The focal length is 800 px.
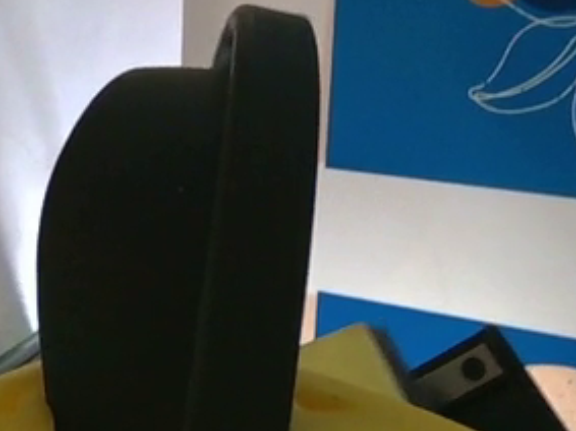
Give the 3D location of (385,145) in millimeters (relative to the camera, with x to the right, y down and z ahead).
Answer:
(88, -66, 756)

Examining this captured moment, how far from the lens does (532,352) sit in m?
0.777

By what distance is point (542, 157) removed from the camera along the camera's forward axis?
2.377 ft

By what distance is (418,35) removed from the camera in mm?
721

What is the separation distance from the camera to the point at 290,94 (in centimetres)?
7.6

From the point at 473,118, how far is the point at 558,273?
153mm

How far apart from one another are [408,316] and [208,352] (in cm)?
74.4

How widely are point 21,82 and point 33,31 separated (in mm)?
36

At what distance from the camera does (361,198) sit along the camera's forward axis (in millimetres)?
777

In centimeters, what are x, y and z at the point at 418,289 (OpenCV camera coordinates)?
(11.8, 6.6, 79.0)

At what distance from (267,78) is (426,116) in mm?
678

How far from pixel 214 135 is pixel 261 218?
1.4 cm

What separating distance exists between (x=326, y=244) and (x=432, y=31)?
22.6 cm

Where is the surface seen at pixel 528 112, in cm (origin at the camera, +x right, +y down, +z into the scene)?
(20.2, -9.0, 71.7)

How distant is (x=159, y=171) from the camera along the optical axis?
0.080 m

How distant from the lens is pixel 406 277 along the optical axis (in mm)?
789

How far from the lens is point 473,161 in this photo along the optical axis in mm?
740

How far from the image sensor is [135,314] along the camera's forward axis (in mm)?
78

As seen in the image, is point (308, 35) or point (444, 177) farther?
point (444, 177)
